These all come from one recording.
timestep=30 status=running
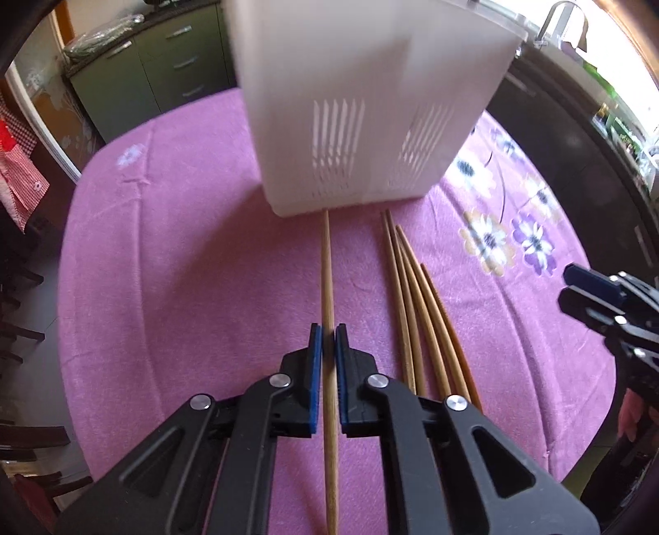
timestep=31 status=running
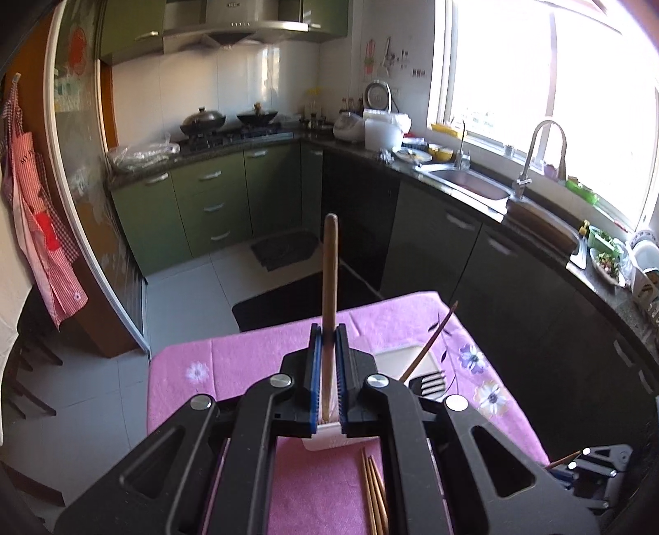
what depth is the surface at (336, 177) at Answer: approx. 1.377 m
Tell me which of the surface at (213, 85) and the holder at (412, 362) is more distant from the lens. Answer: the surface at (213, 85)
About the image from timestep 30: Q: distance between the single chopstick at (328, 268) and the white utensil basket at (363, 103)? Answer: approx. 0.093 m
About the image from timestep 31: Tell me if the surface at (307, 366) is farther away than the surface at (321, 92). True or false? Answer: false
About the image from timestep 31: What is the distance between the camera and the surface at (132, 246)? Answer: approx. 1.293 m
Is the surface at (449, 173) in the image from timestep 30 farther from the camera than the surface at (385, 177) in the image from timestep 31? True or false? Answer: false
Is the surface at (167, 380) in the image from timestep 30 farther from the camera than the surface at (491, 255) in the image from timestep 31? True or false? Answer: false
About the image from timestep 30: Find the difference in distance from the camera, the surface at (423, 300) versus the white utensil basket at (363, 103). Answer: approx. 0.065 m
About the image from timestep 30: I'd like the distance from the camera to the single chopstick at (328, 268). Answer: approx. 0.149 m
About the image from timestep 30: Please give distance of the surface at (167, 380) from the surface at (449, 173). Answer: approx. 0.295 m
